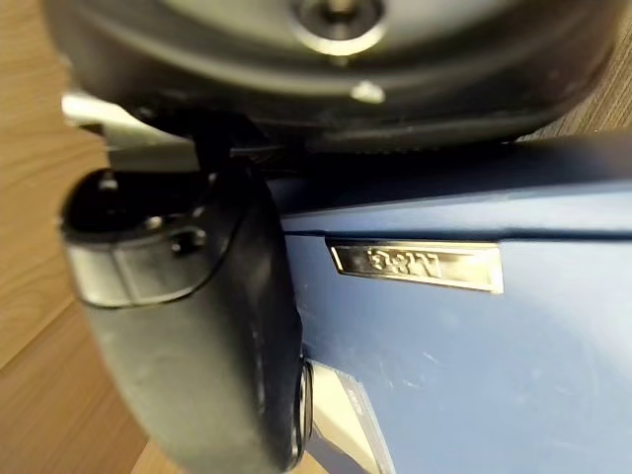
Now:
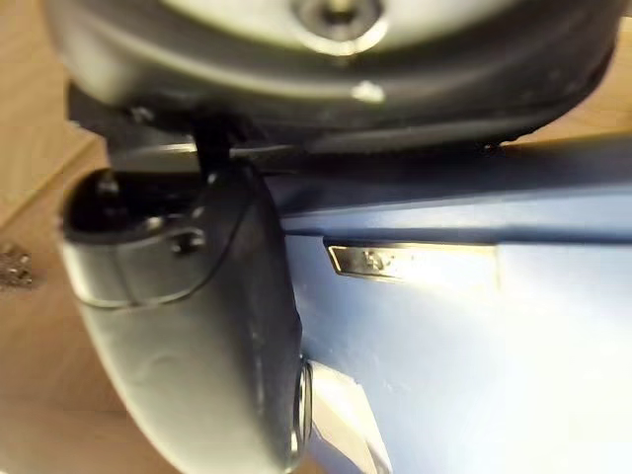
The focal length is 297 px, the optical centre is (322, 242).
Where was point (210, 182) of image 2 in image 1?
on the gripper
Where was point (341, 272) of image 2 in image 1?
moved
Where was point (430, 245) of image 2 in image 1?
moved
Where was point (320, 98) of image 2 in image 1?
moved
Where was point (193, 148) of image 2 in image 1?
moved
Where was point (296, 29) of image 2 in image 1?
moved
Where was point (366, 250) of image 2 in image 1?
moved
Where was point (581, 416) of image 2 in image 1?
out of view
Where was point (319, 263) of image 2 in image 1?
moved
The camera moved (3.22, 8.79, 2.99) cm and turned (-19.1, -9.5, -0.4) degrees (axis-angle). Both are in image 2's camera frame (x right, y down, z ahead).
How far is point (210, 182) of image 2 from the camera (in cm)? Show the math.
In image 1: it moves with the camera, so can't triangulate
Estimated depth ≈ 4.8 cm
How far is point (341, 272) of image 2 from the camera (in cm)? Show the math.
In image 1: it moved, so can't triangulate
Estimated depth ≈ 7.3 cm
